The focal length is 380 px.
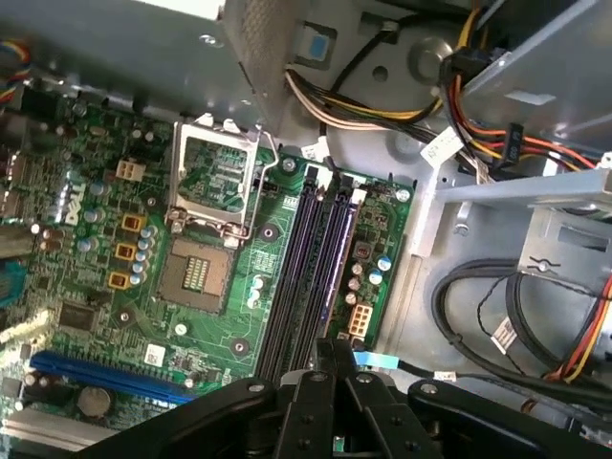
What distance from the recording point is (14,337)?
0.24 metres

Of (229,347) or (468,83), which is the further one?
(229,347)

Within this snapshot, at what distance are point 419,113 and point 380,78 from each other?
0.04m

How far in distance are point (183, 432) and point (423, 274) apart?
198 millimetres

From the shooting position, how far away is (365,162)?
24.1cm

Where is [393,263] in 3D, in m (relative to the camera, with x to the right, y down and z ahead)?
(0.054, 0.018, 0.236)

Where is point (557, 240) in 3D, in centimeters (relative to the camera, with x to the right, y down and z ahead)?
(12.8, 0.3, 19.2)

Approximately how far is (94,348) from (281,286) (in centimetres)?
12.9

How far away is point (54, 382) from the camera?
23.9cm

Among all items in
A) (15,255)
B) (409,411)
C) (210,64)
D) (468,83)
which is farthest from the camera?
(15,255)

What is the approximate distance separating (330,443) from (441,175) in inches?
7.69

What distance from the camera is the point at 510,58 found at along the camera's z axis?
0.485 feet

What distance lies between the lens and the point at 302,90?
0.713 ft

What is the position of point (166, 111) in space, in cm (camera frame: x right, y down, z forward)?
(-8.9, -7.8, 23.9)

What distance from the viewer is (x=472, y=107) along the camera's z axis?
0.20 meters

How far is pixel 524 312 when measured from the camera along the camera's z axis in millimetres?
249

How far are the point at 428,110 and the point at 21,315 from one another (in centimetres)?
28.3

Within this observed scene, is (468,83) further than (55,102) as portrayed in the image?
No

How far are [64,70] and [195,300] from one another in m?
0.15

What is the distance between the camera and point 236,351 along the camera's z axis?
240 millimetres

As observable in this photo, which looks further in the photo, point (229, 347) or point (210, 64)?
point (229, 347)

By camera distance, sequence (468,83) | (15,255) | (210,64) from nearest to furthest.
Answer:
(210,64) → (468,83) → (15,255)

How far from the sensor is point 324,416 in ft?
0.29
